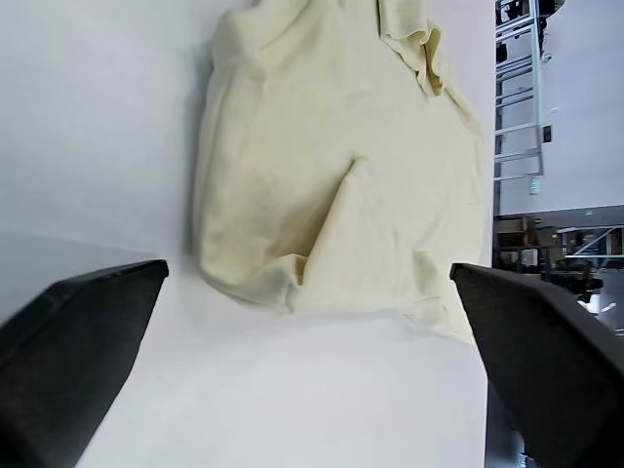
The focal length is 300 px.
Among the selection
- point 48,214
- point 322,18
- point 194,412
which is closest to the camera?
point 48,214

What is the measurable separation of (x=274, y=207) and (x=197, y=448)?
10.0cm

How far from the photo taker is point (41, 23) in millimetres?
80

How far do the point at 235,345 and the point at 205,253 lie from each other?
0.045m

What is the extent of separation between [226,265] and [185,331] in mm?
29

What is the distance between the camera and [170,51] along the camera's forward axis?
0.352 feet

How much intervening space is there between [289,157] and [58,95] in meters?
0.081

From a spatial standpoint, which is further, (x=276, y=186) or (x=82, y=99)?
(x=276, y=186)

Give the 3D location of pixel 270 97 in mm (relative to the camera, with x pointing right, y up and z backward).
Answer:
(-18, 66, -128)

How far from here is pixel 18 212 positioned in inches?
3.11

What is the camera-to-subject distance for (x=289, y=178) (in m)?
0.135

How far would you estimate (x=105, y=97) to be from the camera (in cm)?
9.3

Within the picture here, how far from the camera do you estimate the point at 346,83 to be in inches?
6.67

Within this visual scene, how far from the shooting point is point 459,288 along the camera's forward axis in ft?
0.319

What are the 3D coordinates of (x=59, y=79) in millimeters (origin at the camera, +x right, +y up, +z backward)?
(-73, 49, -84)

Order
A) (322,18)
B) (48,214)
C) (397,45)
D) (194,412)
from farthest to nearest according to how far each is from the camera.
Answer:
(397,45) → (322,18) → (194,412) → (48,214)

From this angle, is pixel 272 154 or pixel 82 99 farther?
pixel 272 154

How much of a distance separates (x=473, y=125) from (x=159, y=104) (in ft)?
1.257

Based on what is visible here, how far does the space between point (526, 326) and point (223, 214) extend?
0.314 feet

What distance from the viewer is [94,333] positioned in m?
0.065

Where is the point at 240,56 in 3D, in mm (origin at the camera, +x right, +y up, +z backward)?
(-26, 71, -108)

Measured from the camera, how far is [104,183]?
0.093 meters

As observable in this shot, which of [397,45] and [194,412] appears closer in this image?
[194,412]
